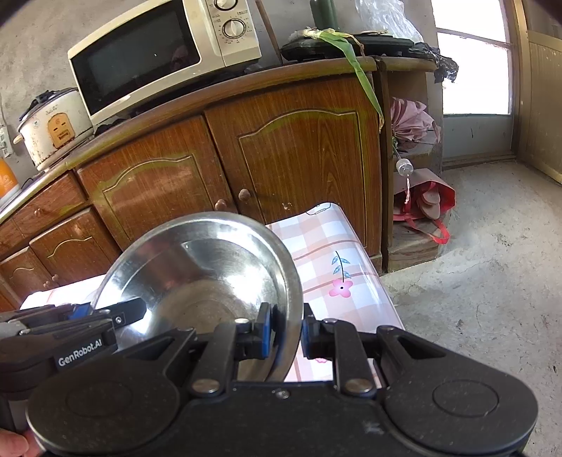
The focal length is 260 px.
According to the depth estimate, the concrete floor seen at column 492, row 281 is 70.1 cm from the camera.
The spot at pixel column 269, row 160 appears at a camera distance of 55.4 cm.
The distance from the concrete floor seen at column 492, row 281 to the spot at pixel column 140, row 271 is 100.7 cm.
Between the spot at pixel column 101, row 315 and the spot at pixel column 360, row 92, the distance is 57.2 cm.
